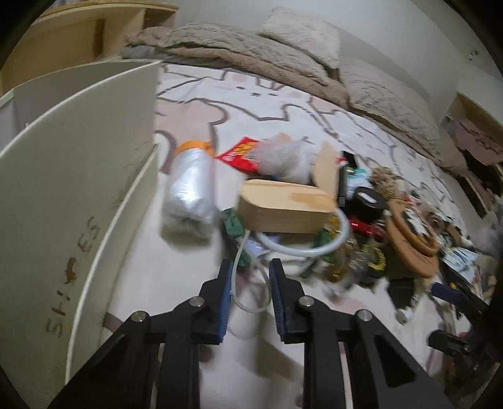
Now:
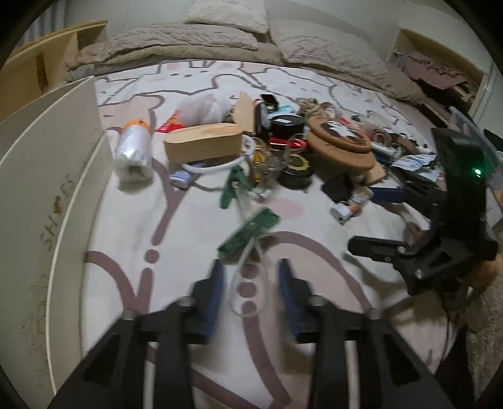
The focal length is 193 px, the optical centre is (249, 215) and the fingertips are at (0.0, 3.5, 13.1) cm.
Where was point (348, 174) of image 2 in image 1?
[413, 278]
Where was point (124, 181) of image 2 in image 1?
[172, 229]
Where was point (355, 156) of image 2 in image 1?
[424, 260]
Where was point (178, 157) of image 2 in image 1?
[256, 224]
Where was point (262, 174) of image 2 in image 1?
[344, 271]
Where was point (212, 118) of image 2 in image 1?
[298, 175]
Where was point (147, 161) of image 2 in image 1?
[211, 216]
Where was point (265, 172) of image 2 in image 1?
[349, 269]
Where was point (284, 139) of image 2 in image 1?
[366, 223]
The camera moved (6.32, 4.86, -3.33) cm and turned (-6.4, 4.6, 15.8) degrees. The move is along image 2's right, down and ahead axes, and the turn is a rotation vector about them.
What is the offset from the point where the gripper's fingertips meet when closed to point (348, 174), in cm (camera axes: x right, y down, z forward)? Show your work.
In image 1: (413, 278)
Lens distortion: too large to triangulate
Depth by eye ≈ 19.3 cm
Right of the camera ≈ 11.1 cm
Down from the camera ≈ -4.6 cm
Offset = (right, down, depth) − fingertips = (11.1, -4.6, 19.3) − (0.0, 3.5, 13.1) = (11.1, -8.1, 6.2) cm
Is that point where the fingertips would close? no
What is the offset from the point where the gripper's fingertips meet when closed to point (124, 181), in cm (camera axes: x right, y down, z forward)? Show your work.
In image 1: (172, 229)
Lens distortion: too large to triangulate
Depth by eye ≈ 17.1 cm
Right of the camera ≈ -13.2 cm
Down from the camera ≈ -3.7 cm
Offset = (right, down, depth) − fingertips = (-13.2, -3.7, 17.1) − (0.0, 3.5, 13.1) = (-13.2, -7.2, 4.0) cm
Is that point where the fingertips would close? no
